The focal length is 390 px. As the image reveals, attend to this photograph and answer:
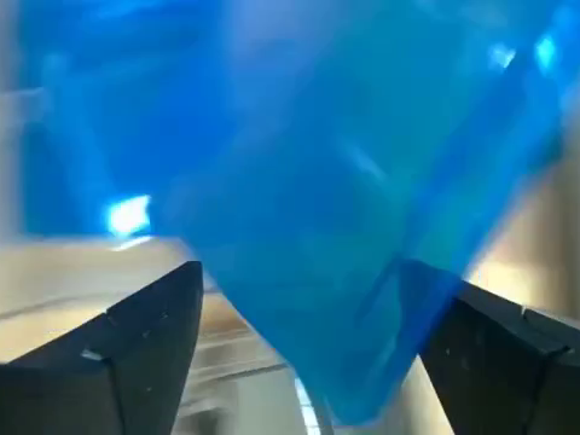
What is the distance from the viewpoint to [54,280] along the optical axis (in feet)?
0.712

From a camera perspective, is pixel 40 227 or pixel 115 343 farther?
pixel 40 227

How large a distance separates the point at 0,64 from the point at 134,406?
0.221m

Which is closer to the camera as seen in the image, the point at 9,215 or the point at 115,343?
the point at 115,343

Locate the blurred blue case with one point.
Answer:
(348, 206)

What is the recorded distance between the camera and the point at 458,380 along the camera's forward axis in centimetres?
8.6

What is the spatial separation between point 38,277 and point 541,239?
0.333 m

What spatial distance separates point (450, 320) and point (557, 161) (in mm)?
265

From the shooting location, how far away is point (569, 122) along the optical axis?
29.2 centimetres

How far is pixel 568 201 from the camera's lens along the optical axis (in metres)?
0.296

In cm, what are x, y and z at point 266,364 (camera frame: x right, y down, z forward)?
(-1.5, 9.2, 24.8)

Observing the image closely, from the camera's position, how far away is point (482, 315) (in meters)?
0.078

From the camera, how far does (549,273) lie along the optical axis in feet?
0.968

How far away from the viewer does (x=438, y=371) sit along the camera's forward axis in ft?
0.308

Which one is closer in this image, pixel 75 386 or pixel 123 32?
pixel 75 386

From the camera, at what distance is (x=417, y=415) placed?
278 millimetres

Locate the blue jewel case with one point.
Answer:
(354, 364)

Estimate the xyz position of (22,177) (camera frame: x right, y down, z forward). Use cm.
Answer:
(-14.6, -2.2, 20.8)
